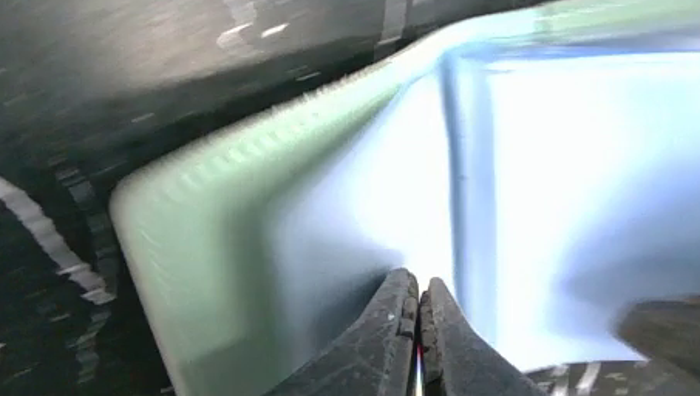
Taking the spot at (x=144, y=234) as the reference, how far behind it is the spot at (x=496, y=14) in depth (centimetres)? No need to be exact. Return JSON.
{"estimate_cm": 3}
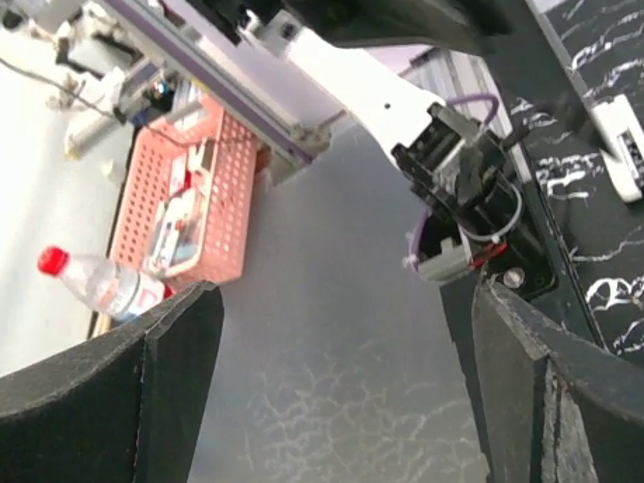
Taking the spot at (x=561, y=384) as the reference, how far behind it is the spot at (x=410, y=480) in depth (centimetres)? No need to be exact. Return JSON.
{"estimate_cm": 44}
